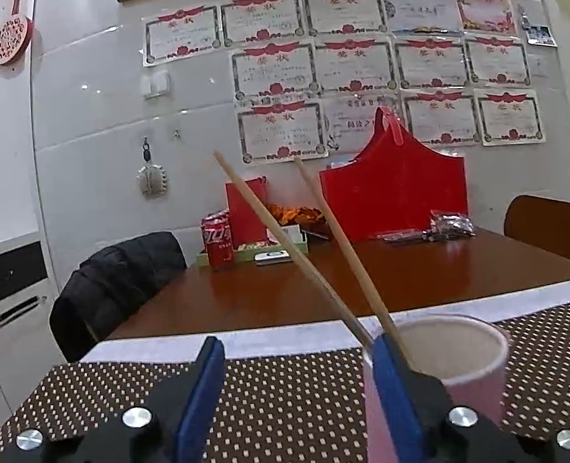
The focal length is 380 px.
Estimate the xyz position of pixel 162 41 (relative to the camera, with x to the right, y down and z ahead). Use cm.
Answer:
(-38.4, -60.1, 103.4)

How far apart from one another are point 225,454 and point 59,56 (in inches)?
52.58

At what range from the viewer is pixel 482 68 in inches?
39.78

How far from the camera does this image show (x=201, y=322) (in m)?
0.52

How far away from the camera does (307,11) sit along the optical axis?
1012 mm

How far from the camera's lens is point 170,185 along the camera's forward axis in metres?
1.10

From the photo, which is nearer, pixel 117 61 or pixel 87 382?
pixel 87 382

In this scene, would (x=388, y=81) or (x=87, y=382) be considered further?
(x=388, y=81)

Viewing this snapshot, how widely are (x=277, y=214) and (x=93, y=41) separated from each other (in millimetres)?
863

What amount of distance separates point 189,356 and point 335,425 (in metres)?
0.21

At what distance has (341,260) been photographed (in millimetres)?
760

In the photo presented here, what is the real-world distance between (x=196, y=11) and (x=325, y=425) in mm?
1174

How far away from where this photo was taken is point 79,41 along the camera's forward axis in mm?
1027

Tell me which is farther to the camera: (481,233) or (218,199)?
(218,199)

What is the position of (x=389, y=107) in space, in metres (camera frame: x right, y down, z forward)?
(0.308, -0.371, 1.045)

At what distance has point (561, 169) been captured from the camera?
104.2cm

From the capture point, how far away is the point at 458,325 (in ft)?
0.61
